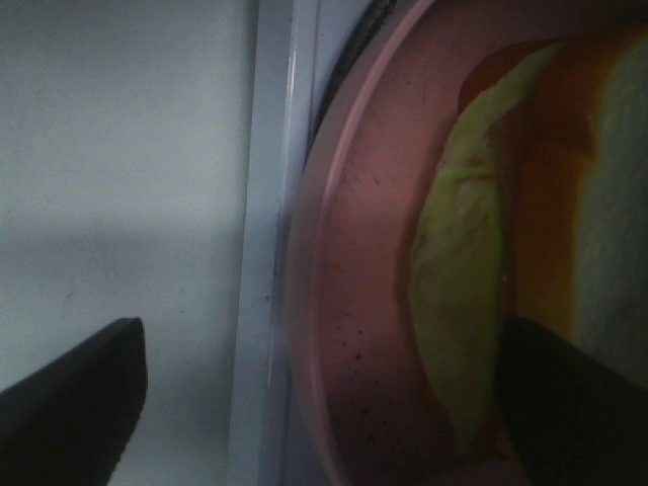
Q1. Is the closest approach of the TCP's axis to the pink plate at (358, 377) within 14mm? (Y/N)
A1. N

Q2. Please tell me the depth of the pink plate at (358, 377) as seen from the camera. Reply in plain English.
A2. The picture puts the pink plate at (358, 377) at a depth of 162mm.

